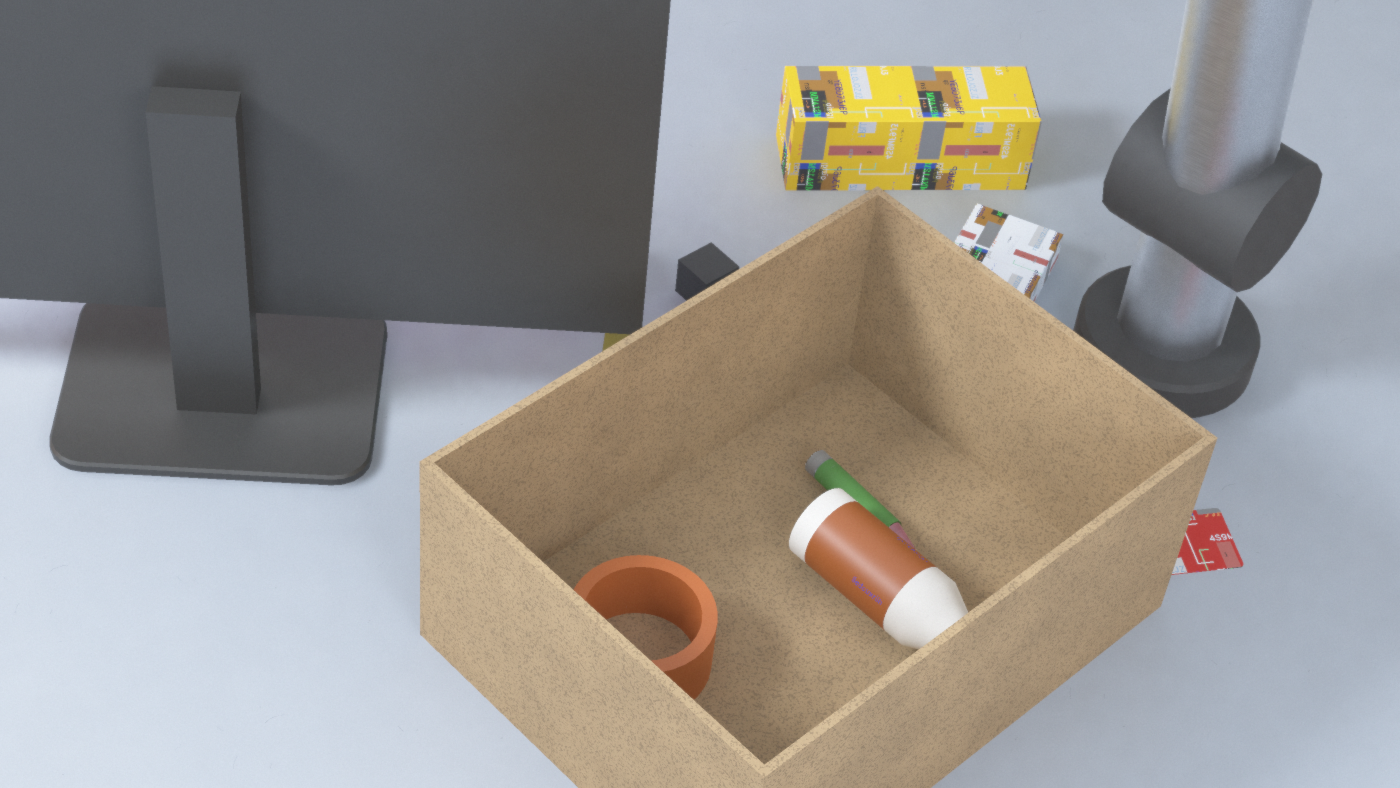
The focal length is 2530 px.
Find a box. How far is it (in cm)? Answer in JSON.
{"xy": [907, 127], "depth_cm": 193.9}
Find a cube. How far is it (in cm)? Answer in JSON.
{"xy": [702, 270], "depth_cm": 186.0}
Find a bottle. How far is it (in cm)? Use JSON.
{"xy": [876, 569], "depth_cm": 165.0}
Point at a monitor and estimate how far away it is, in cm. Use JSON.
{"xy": [311, 205], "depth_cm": 165.1}
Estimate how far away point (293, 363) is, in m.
1.794
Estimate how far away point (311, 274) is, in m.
1.696
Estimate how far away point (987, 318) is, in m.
1.700
